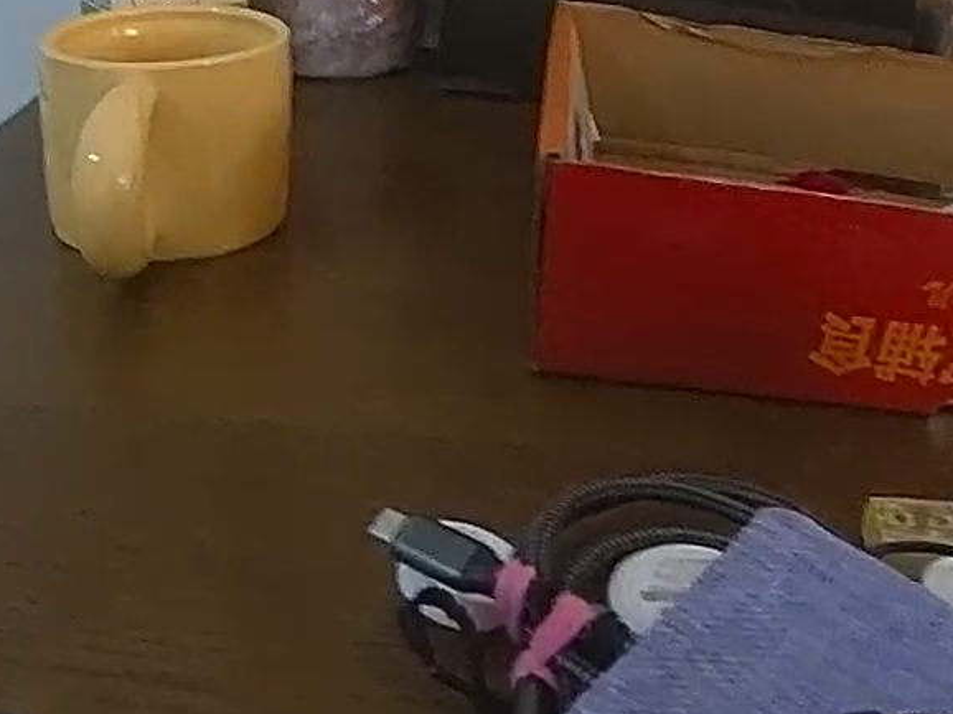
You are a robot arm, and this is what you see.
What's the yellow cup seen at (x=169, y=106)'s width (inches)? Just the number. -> 3.6
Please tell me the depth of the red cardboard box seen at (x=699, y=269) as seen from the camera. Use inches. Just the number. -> 14.0
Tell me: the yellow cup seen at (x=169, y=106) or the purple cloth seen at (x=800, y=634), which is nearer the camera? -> purple cloth
